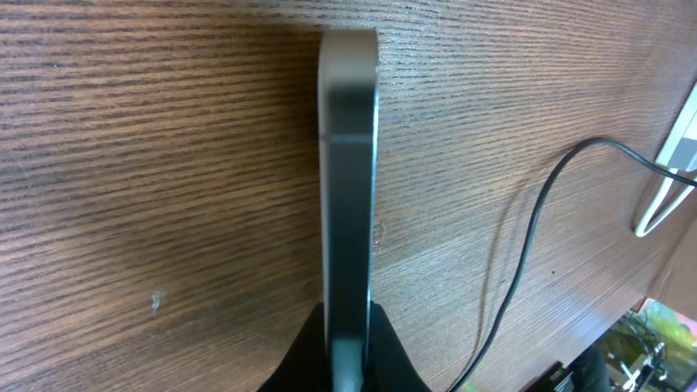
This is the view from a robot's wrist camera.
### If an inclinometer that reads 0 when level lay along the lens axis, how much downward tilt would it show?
46 degrees.

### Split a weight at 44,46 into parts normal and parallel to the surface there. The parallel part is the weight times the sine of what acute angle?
0 degrees.

